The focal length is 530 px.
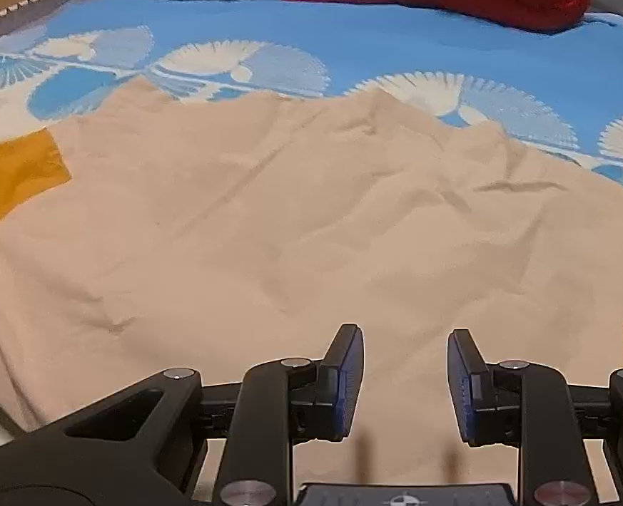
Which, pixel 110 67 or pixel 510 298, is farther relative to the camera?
pixel 110 67

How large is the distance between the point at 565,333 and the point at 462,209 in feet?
0.33

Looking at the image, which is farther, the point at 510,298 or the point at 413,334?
the point at 510,298

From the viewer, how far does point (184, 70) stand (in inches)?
27.64

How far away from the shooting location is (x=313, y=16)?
2.871 feet

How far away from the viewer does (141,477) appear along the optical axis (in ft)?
0.21

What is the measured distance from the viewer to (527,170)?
0.34 metres

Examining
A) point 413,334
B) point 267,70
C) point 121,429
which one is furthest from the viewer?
point 267,70

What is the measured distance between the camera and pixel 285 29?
0.82m

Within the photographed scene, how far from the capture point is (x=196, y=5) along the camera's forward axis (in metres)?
0.97

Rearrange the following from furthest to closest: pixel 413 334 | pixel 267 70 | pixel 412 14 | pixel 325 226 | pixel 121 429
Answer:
pixel 412 14 > pixel 267 70 > pixel 325 226 > pixel 413 334 > pixel 121 429

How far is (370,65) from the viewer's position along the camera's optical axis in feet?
2.28

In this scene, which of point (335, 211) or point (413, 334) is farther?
point (335, 211)

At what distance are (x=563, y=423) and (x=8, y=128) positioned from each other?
0.71 m

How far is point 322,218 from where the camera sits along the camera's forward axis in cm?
31.8

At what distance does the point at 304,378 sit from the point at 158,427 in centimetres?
3.2

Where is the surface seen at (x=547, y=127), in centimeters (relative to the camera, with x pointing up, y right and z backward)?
(14.2, 26.5, -55.5)

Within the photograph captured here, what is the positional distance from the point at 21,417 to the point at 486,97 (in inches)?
23.39

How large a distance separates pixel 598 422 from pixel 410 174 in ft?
0.89

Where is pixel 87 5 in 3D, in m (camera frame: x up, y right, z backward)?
(0.534, -0.526, -1.042)

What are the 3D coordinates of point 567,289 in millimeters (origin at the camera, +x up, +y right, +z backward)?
(-22, 142, -275)

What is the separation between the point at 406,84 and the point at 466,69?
0.11 meters

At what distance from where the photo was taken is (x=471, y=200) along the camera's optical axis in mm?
321
